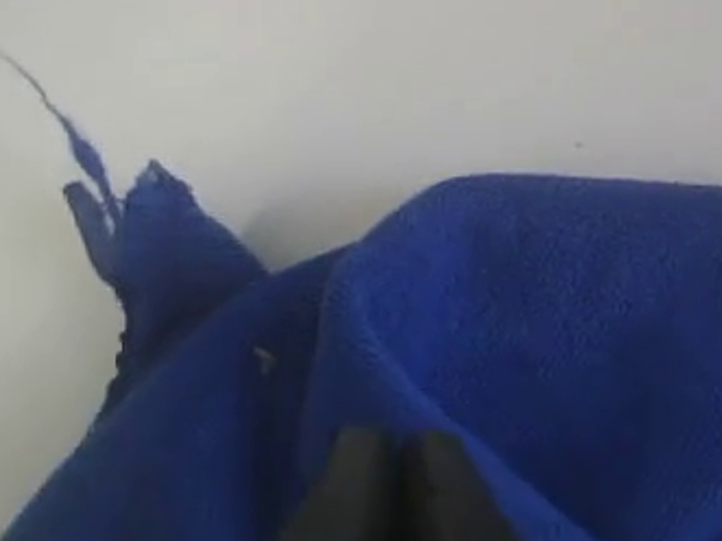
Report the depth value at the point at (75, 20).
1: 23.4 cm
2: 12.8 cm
1
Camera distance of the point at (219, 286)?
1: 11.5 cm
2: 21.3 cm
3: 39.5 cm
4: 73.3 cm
2
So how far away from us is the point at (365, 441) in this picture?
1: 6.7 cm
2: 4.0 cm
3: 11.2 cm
3
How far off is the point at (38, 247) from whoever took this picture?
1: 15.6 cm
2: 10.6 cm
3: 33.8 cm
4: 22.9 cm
4
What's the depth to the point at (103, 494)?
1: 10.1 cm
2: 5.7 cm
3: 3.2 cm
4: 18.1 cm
4
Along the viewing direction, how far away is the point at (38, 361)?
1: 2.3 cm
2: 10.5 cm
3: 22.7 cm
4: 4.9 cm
3
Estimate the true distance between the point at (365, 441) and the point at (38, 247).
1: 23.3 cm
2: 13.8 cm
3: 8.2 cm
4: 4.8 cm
2
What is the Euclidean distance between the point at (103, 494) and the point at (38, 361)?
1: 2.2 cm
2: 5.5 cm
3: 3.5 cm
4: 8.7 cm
2
